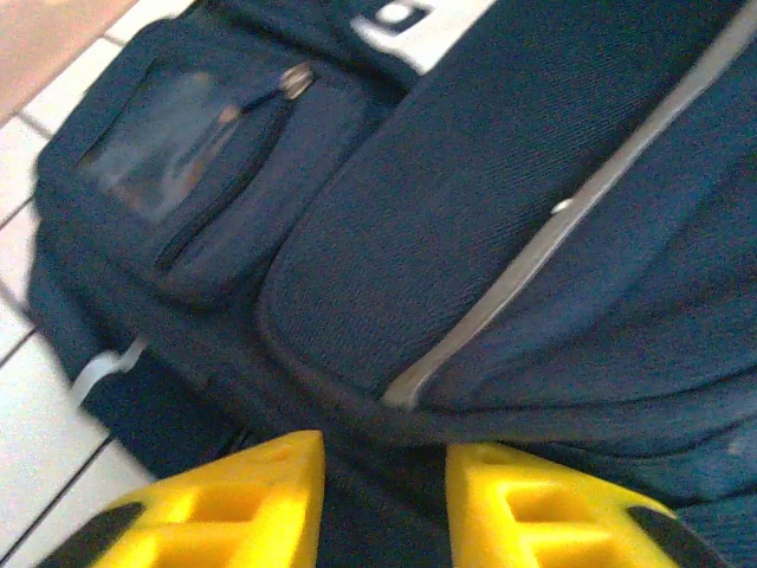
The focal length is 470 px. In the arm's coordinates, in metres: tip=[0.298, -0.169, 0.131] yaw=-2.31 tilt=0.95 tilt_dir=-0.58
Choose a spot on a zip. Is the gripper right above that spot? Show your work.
Zip: at (298, 79)
Going straight down, the gripper lands at: (411, 472)
Gap right in the picture ~ -0.045 m
Gap up in the picture ~ 0.162 m
Picture right, in the arm's axes = (cos(yaw), sin(yaw)) = (cos(-2.31), sin(-2.31)) = (-0.674, -0.739)
Picture up, in the arm's axes = (-sin(yaw), cos(yaw)) = (0.739, -0.674)
Move = gap right * picture right + gap up * picture up = -0.045 * (-0.674, -0.739) + 0.162 * (0.739, -0.674) = (0.150, -0.076) m
Goal = tip + move = (0.298, -0.169) + (0.150, -0.076) = (0.448, -0.245) m
Distance to move = sqrt(0.150**2 + (-0.076)**2) = 0.168 m
Lined up (within 0.02 m)? 0.168 >= 0.02, so no
